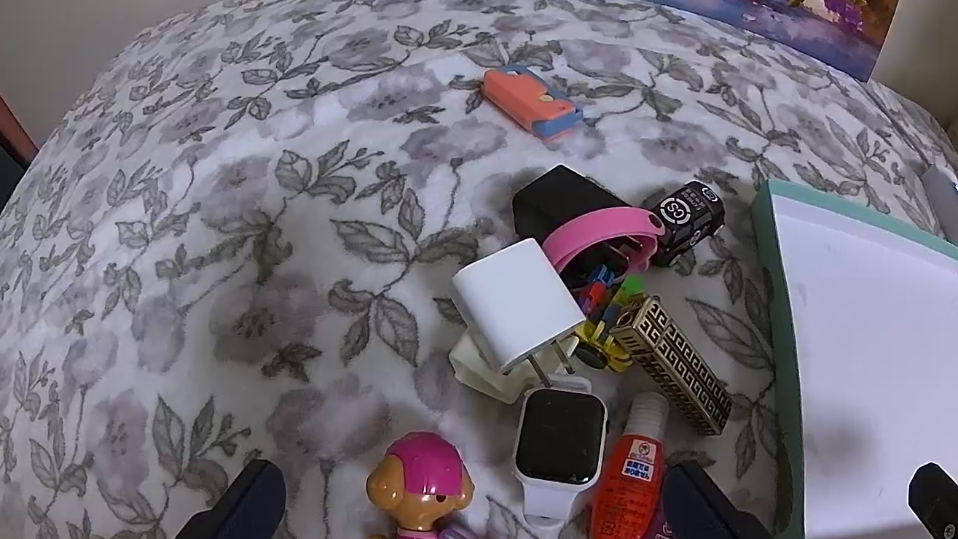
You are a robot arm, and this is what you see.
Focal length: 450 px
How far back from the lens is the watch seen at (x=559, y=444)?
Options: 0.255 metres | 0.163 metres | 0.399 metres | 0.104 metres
0.163 metres

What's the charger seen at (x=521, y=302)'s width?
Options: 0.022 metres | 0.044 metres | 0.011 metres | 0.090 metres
0.044 metres

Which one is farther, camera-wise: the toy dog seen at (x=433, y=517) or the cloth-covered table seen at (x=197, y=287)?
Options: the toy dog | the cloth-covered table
the cloth-covered table

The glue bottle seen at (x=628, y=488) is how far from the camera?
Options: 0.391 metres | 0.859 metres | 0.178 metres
0.178 metres

